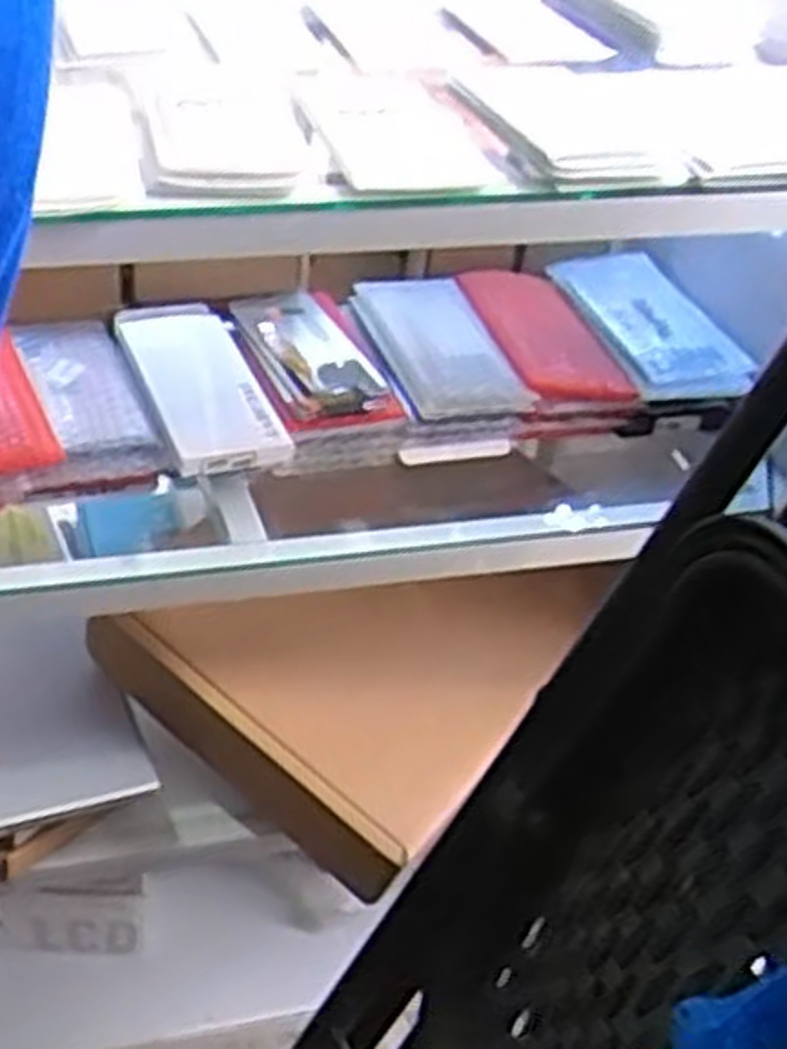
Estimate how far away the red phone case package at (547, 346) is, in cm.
97.0
